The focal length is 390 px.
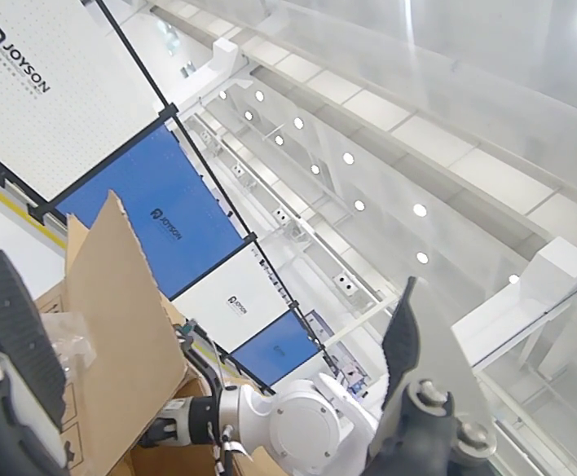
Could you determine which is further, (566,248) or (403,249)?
(403,249)

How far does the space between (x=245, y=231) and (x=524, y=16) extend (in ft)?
14.705

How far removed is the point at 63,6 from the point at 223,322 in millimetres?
3199

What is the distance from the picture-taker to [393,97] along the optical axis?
24.205 ft

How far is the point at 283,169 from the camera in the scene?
356.29 inches

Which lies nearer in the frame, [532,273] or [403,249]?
[532,273]

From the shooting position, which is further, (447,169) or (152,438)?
(447,169)

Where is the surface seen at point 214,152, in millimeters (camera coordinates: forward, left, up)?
(8751, 1637, 1924)

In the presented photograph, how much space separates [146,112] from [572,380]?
8.253 metres

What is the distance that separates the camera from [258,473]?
522 millimetres

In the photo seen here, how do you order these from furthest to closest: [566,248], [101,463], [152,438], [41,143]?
[566,248]
[41,143]
[152,438]
[101,463]

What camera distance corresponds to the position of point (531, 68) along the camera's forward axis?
5.632m

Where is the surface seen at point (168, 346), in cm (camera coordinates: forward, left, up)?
(24.8, 7.9, -7.3)

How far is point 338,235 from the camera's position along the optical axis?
8.628 m

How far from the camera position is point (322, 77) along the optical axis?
794.2 centimetres

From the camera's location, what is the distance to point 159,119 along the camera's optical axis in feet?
8.104

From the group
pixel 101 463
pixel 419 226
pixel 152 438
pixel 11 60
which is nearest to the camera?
pixel 101 463

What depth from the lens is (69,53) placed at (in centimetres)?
195.7

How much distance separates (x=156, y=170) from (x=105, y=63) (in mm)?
791

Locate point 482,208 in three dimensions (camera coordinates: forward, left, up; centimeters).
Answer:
(690.6, -305.5, 46.3)

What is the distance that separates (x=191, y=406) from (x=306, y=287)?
302.34 inches

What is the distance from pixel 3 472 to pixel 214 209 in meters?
3.193

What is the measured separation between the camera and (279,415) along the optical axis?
41.3cm
